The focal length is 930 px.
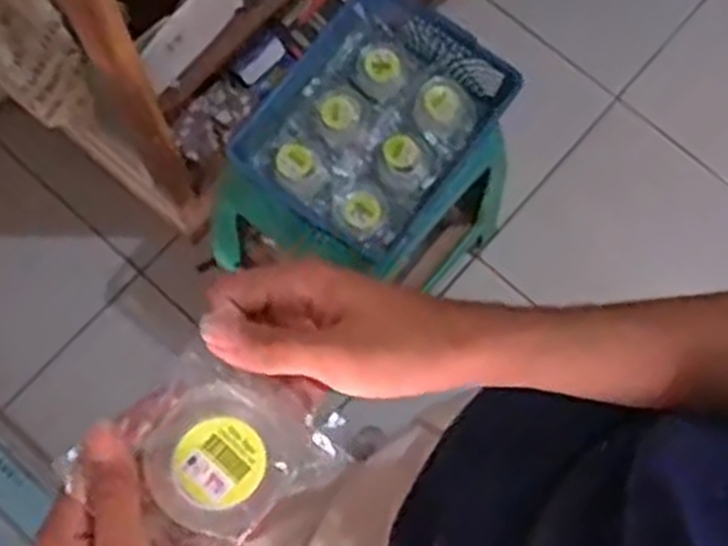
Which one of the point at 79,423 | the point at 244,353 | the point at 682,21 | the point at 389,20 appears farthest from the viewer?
the point at 682,21

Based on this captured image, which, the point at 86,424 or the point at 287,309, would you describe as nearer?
the point at 287,309

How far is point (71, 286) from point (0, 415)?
311mm

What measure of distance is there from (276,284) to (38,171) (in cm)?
142.0

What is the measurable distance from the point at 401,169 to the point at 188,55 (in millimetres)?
363

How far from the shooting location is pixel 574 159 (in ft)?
6.77

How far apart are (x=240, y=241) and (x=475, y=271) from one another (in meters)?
0.49

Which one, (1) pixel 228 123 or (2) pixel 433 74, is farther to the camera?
(1) pixel 228 123

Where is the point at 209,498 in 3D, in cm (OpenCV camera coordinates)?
(-7.0, 10.2, 42.3)

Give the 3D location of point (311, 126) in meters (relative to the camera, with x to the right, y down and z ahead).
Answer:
(-0.067, -0.187, 1.176)

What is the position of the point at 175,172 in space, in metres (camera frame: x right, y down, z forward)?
(-0.304, -0.162, 1.494)

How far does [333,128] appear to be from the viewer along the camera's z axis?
117.2cm

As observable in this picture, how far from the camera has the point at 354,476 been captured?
762 mm

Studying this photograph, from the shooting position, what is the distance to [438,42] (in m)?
1.17

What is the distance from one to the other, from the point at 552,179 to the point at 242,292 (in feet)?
5.80

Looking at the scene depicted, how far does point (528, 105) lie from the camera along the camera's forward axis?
2.00m

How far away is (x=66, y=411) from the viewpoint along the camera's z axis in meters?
1.73

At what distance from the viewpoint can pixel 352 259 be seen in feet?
3.70

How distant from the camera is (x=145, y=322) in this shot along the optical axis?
5.584 feet

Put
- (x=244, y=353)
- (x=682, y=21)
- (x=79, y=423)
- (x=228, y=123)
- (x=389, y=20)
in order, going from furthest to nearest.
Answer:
(x=682, y=21), (x=79, y=423), (x=228, y=123), (x=389, y=20), (x=244, y=353)

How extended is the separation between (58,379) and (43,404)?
0.06 meters

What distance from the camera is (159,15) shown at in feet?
3.93

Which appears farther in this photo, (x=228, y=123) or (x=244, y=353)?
(x=228, y=123)
